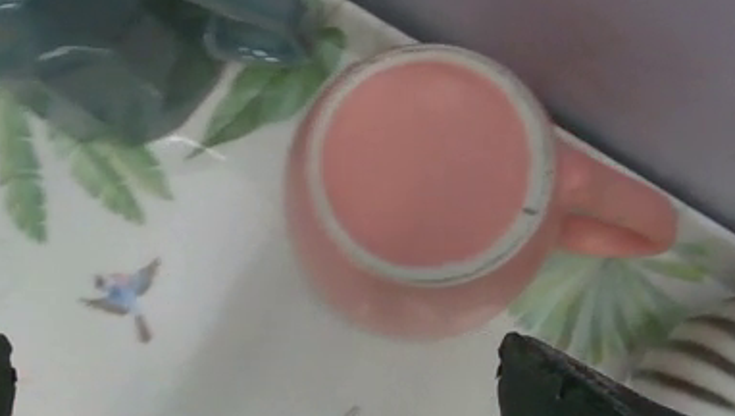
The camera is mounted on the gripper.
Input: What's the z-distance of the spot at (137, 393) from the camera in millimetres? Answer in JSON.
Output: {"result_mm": 294}
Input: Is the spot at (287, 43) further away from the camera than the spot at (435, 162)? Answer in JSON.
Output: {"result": true}
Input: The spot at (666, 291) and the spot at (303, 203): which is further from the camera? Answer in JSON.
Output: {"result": "spot at (666, 291)"}
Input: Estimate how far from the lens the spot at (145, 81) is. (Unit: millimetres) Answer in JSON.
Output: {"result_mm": 261}
